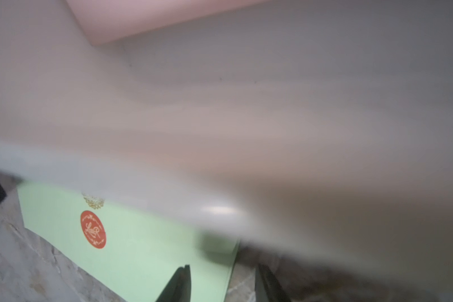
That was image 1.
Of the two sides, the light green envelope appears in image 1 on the left.
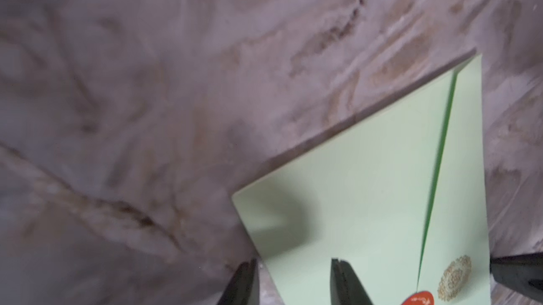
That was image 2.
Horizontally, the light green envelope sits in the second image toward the right.
